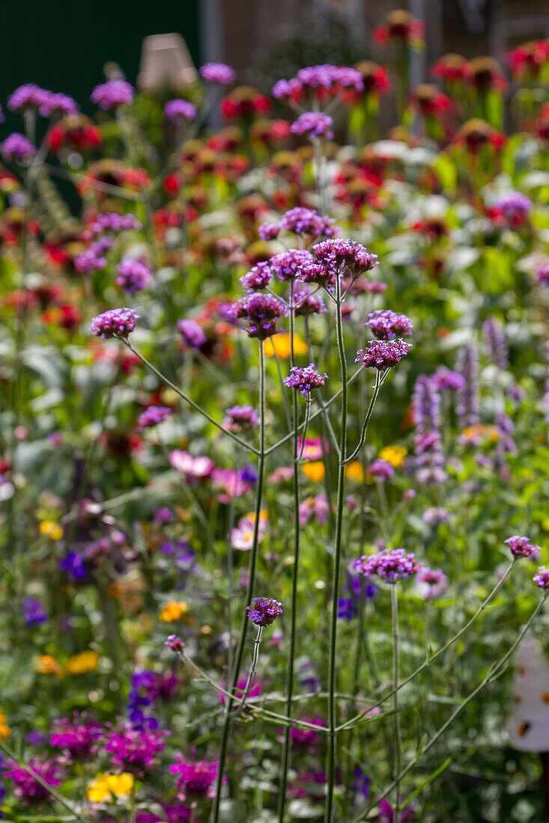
1. How wide does the magenta flower at x=134, y=748 measure (cm)? Answer in JSON.
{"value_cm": 5}
2. Is the tall green stem at x=336, y=566 farther from the camera than the magenta flower at x=134, y=748, or is it the other way around? Answer in JSON.
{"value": "magenta flower"}
3. Measure how far the purple verbena flower cluster at x=387, y=565 and the tall green stem at x=336, y=566 are from each other. Use cm. Answer in JSON.
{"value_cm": 8}
4. What is the length of the purple verbena flower cluster at x=387, y=565 at its widest or tallest, whichever is longer (cm)? Answer in JSON.
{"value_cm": 5}
